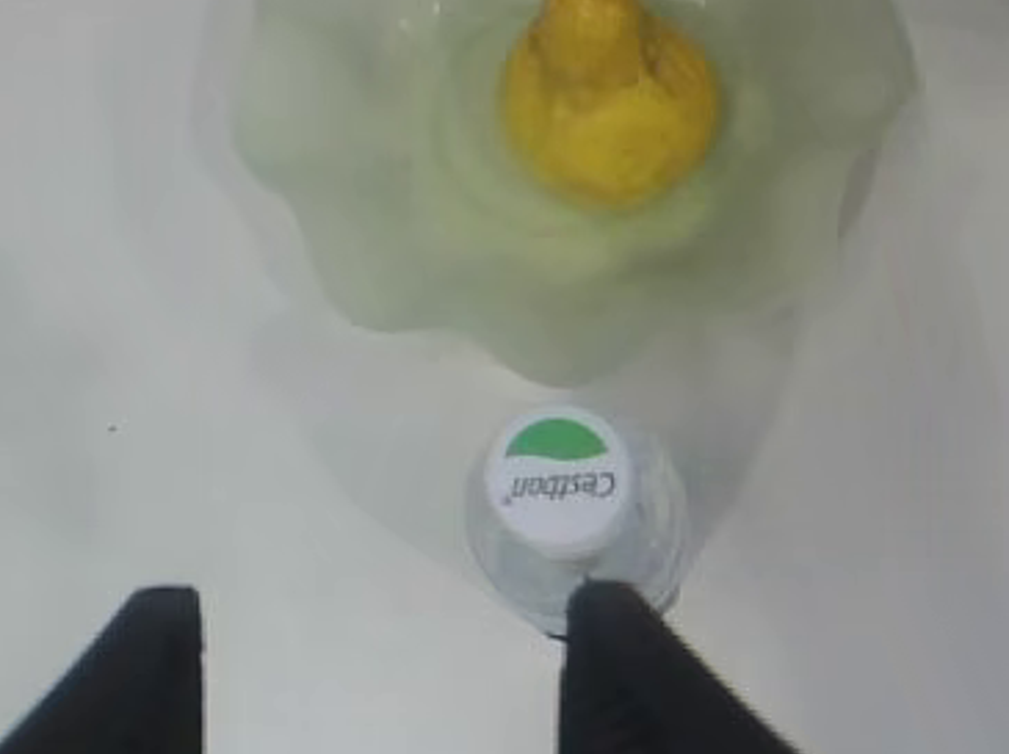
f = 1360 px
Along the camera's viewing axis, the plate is 0.477 m out.
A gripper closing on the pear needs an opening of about 0.074 m.
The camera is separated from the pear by 0.425 m.
